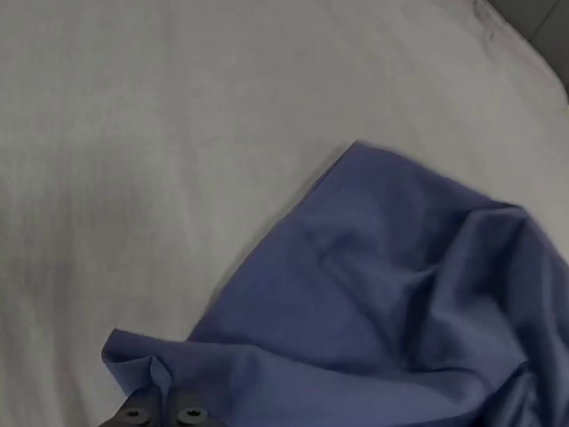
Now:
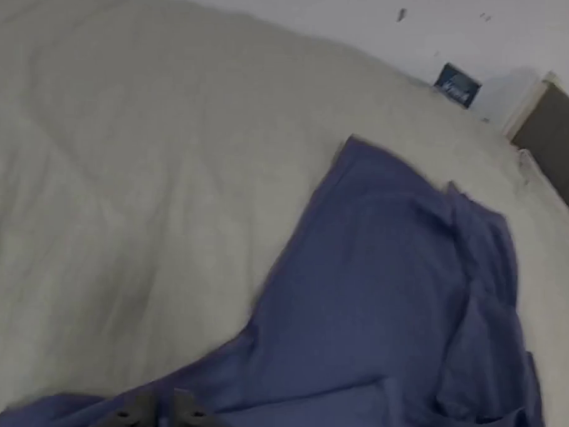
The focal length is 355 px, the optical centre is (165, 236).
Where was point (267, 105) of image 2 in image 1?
[98, 13]
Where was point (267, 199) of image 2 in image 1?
[85, 198]
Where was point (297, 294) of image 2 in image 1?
hidden
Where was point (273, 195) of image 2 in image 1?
[97, 185]
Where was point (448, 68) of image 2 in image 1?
out of view
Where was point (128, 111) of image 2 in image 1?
out of view
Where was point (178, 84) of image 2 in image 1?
out of view
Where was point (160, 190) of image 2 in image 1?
out of view
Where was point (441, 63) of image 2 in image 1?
out of view
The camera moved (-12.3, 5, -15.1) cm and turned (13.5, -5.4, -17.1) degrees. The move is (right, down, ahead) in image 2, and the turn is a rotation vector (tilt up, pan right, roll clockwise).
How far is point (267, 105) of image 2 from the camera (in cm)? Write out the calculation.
Same point in image 1: (98, 13)
Lens distortion: too large to triangulate
Estimated depth ≈ 45.6 cm
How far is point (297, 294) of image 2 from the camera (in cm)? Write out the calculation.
Same point in image 1: hidden, so can't triangulate
Estimated depth ≈ 26.8 cm
